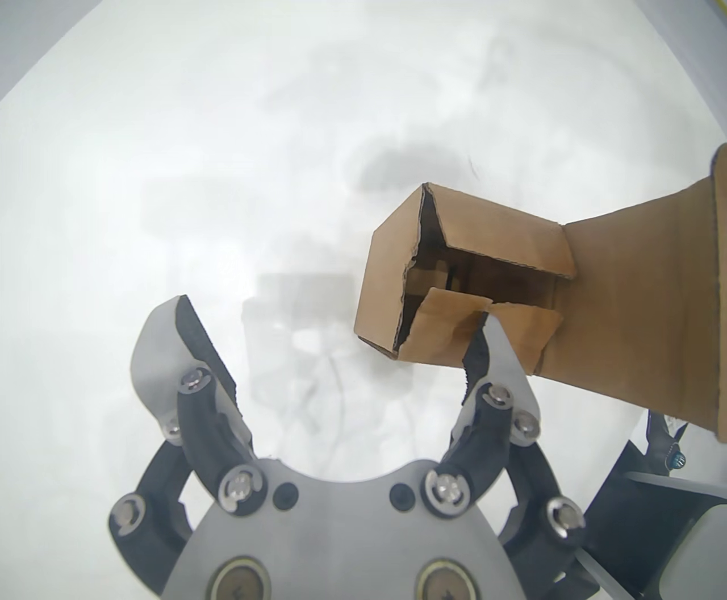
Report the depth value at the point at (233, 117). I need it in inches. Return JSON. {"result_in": 7.1}
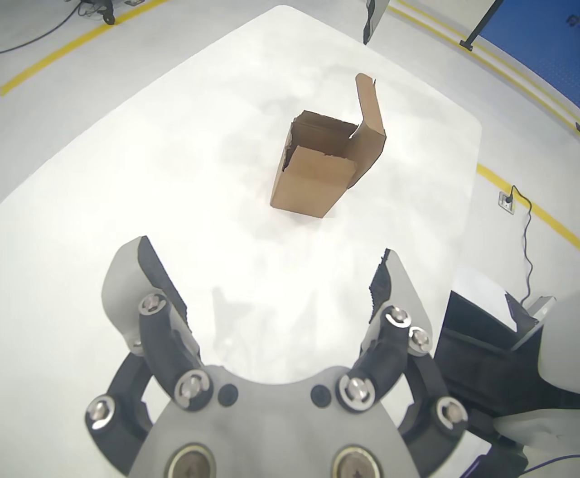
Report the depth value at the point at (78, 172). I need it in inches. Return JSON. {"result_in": 10.9}
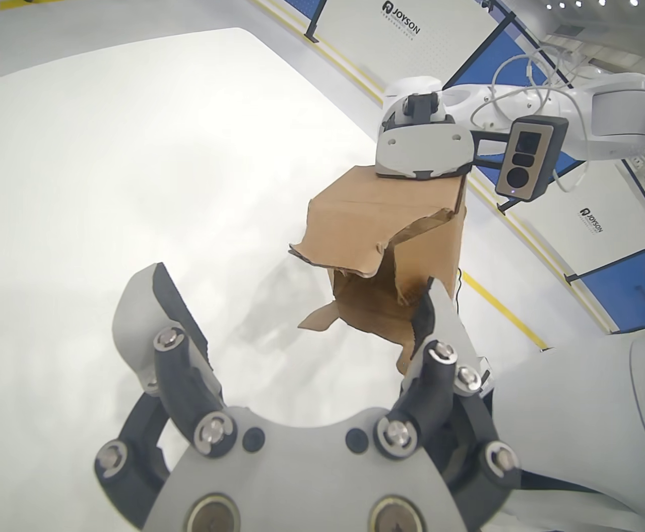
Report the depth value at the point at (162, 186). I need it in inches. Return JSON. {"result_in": 10.2}
